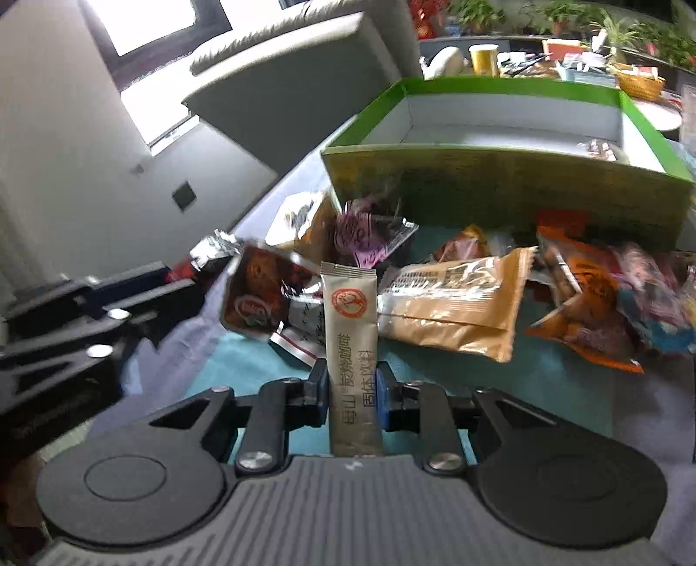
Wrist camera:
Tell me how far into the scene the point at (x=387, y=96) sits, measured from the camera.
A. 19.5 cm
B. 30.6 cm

B

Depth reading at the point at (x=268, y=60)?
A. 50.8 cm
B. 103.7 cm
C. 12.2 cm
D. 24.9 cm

A

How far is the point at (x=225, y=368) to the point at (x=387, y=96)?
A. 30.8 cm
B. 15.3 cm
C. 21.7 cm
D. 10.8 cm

A

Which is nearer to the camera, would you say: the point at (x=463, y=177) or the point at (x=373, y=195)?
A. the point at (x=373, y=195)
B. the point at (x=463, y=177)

B

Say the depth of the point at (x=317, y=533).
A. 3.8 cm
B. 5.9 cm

A

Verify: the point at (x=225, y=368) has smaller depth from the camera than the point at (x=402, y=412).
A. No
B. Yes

A

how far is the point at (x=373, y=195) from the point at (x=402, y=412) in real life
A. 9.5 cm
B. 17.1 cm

B

